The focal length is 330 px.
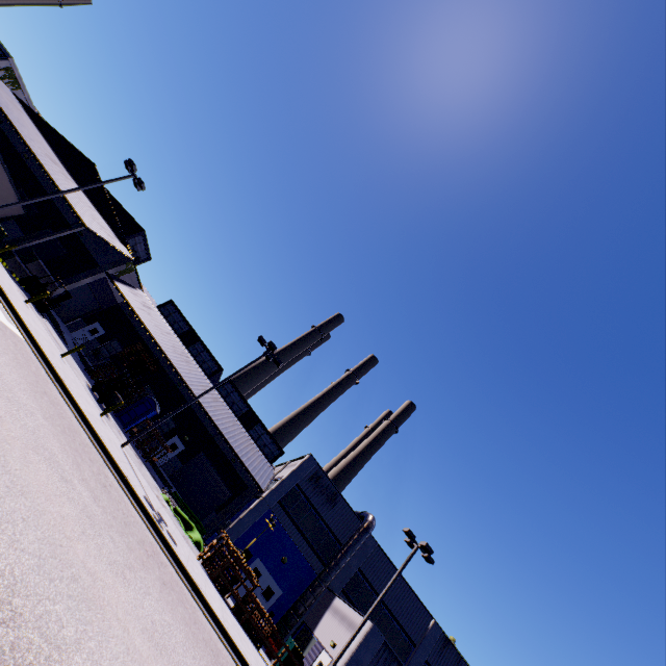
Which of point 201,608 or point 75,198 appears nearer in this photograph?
point 201,608

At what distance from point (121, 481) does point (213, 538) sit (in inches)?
659

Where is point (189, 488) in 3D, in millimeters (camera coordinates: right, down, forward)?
(-13334, 14497, 31031)

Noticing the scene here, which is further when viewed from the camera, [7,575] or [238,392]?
[238,392]

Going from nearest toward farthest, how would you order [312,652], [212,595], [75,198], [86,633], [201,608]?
[86,633] < [201,608] < [212,595] < [312,652] < [75,198]

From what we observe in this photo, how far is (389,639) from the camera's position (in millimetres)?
25094

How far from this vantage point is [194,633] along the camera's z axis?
9.70 m

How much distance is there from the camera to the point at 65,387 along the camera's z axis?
1399cm

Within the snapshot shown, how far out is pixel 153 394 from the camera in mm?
33062

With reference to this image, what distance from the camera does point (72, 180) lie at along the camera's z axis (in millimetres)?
31406

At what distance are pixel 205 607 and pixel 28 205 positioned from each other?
3671cm

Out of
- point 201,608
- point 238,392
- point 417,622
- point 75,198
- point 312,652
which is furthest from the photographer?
point 238,392

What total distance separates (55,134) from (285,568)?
152 ft

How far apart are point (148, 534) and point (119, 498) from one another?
6.13ft

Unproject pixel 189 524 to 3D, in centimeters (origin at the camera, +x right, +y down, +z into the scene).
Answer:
(-922, 1237, 2145)

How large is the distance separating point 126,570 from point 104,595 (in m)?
2.11

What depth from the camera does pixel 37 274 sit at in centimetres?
2472

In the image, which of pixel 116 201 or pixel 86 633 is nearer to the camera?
pixel 86 633

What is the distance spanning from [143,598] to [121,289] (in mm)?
28833

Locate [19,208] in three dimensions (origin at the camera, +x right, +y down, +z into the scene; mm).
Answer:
(-27544, -10917, 29234)

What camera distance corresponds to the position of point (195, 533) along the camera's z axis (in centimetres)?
2142

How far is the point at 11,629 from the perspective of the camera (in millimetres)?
3627

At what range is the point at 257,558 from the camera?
959 inches
